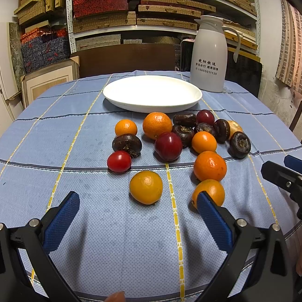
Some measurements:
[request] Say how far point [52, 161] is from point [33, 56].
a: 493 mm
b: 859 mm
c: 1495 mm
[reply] c
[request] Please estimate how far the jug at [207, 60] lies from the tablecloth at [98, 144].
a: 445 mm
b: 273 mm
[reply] a
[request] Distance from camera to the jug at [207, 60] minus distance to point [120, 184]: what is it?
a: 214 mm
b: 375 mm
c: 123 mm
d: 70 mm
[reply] a
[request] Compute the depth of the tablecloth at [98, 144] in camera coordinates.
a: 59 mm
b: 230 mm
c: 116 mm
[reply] b
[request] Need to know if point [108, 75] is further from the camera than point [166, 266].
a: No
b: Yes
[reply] b
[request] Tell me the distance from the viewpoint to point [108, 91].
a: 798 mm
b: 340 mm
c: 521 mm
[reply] b
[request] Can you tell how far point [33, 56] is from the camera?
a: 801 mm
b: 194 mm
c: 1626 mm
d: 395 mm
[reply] a
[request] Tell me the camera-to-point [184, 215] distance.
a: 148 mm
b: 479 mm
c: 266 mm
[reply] a
